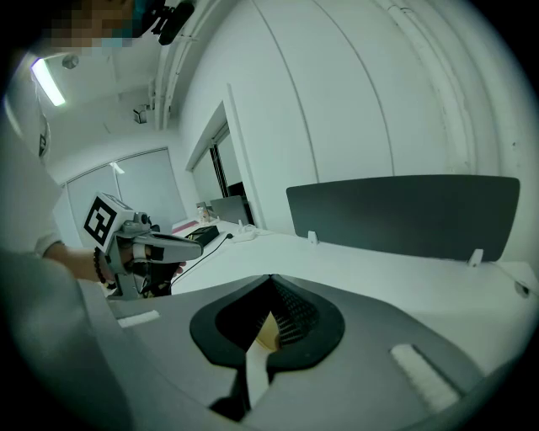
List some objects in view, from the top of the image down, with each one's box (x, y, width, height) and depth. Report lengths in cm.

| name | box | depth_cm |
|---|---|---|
| gray desk partition | [211, 196, 37, 29] | 105.0 |
| black box | [185, 226, 35, 21] | 83.8 |
| white power strip | [232, 231, 25, 11] | 74.5 |

